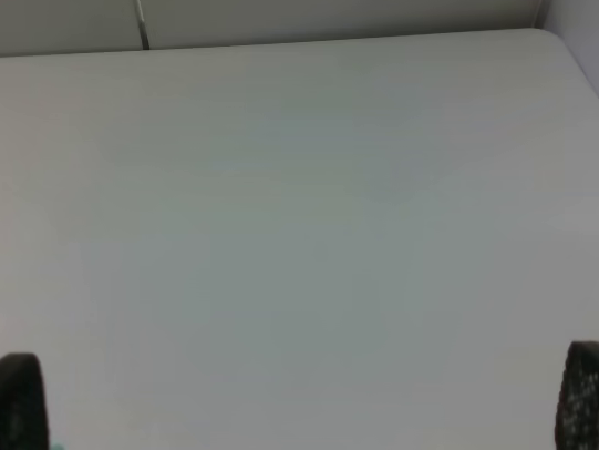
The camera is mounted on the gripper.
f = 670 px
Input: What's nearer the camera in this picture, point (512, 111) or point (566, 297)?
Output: Point (566, 297) is nearer the lens.
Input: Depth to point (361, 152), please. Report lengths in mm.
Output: I'd estimate 545 mm.
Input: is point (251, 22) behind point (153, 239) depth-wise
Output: yes
